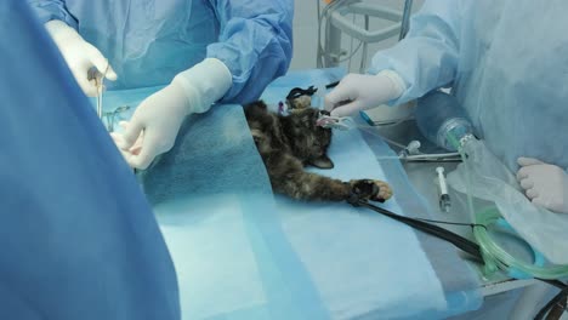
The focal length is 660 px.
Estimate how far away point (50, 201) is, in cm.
60.5
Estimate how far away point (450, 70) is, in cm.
118.5
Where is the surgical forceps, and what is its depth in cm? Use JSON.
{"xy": [98, 85], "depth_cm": 111.3}
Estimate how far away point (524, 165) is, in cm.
106.1
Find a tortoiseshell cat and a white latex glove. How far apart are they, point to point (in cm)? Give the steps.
Tortoiseshell cat: pixel (300, 153), depth ≈ 115.8 cm
White latex glove: pixel (171, 112), depth ≈ 101.7 cm
Difference across the image ≈ 21.0 cm
Depth difference = 115.8 - 101.7 = 14.1 cm
Total distance = sqrt(difference across the image^2 + depth difference^2) = sqrt(21.0^2 + 14.1^2) = 25.3 cm
